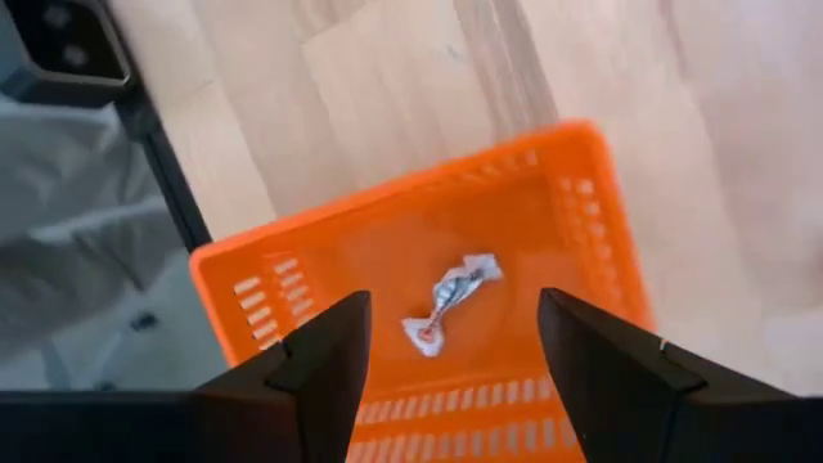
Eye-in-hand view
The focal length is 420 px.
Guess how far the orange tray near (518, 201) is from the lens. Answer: 0.177 m.
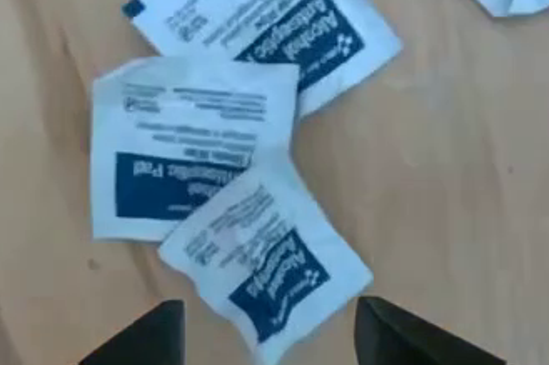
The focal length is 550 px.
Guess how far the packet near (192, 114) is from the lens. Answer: 0.136 m.
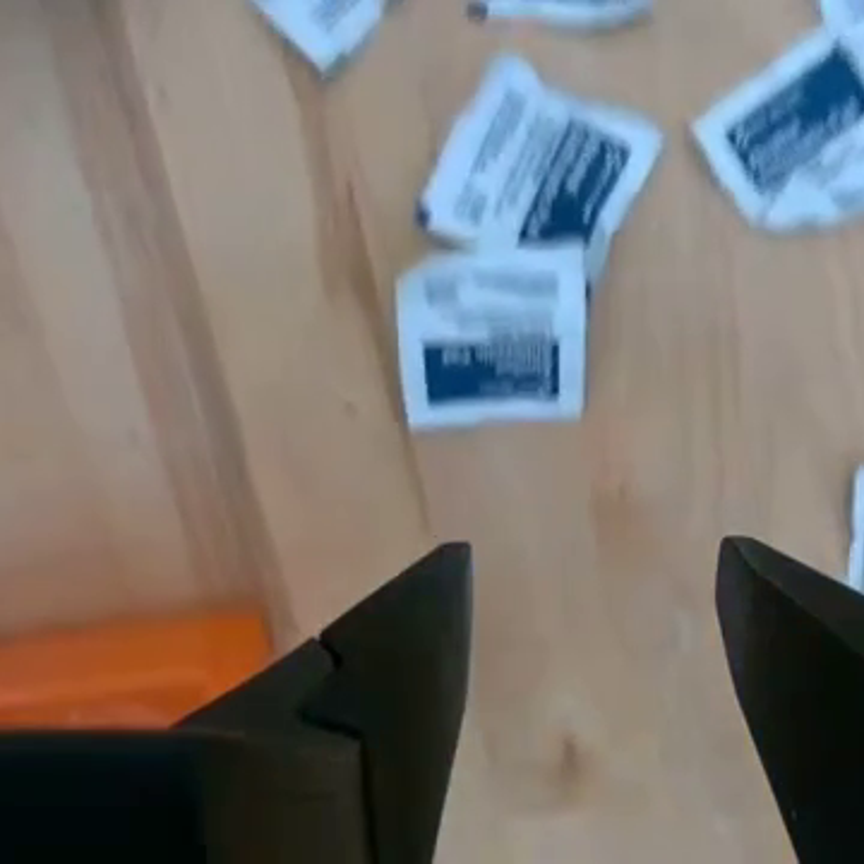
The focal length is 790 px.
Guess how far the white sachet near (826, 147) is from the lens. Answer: 0.199 m.
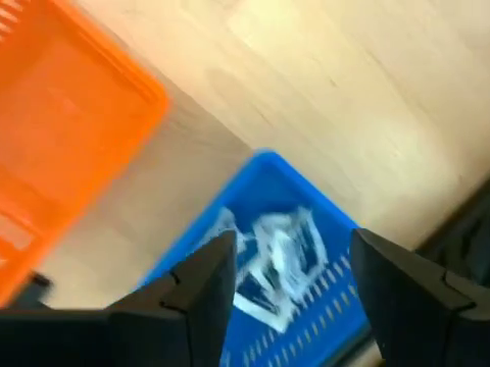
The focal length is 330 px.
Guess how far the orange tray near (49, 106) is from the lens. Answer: 0.206 m.
